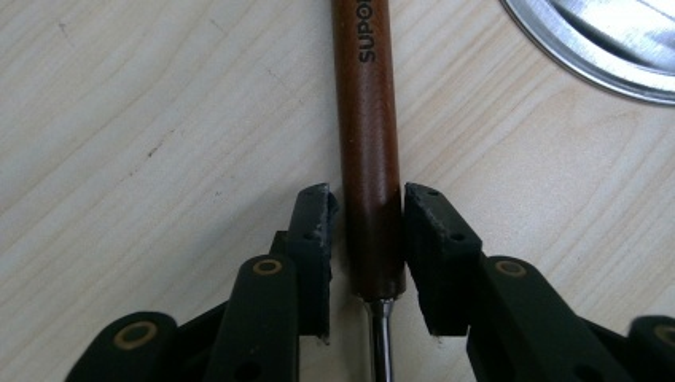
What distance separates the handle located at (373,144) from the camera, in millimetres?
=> 91
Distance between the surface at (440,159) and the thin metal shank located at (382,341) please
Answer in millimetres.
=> 61
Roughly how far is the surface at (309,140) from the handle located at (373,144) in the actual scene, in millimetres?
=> 33
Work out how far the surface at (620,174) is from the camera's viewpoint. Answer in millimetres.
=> 118
